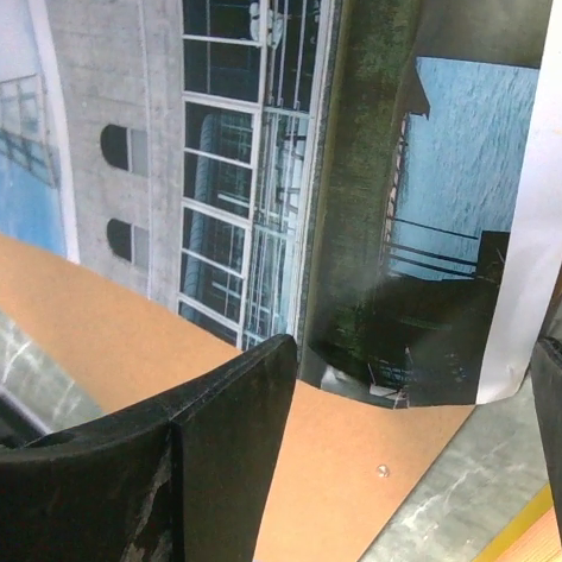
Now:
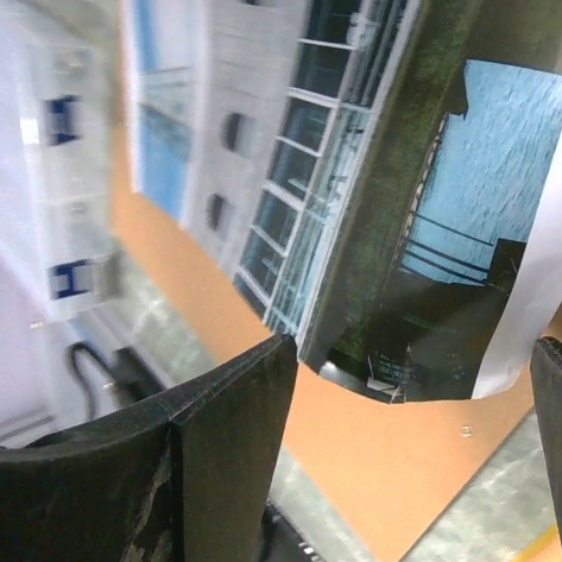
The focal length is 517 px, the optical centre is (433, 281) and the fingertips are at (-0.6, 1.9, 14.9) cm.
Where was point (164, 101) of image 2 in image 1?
[10, 118]
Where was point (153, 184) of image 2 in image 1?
[15, 215]
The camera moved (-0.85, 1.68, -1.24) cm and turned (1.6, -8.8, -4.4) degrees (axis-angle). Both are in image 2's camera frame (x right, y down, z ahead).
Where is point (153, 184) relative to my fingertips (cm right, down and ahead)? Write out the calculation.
Same point in image 1: (15, 215)
Lens distortion: small
With the camera's turn undone = (15, 215) rotated by (-1.6, 8.8, 4.4) degrees = (139, 210)
Parallax in y = 210 - 184 = 26 px
Pixels from centre = 210 - 281 = -71 px
Depth = (focal length * move down - pixels from centre * move ahead) / parallax = (517 * 1.68 - (-71) * (-1.24)) / 26 = (868.56 - 88.04) / 26 = 780.52 / 26 = 30.0 cm
Right of the camera: about -16.4 cm
Down from the camera: about -5.7 cm
Offset = (right, down, depth) - fingertips = (-16.4, -5.7, 30.0) - (-0.6, 1.9, 14.9) = (-15.8, -7.6, 15.1) cm
Between the fingers? no
